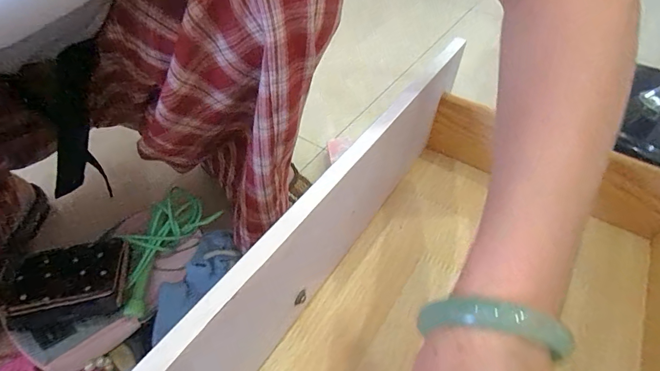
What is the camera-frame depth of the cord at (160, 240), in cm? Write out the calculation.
Edges: (202, 204), (123, 313)
Actual size across the view ≈ 15.4 cm
Apparent size = √((202 - 123)² + (313 - 204)²) = 135 px
Focal length ≈ 380 px
Distance from the camera = focal length · actual size / apparent size = 380 · 15.4 / 135 = 43.3 cm
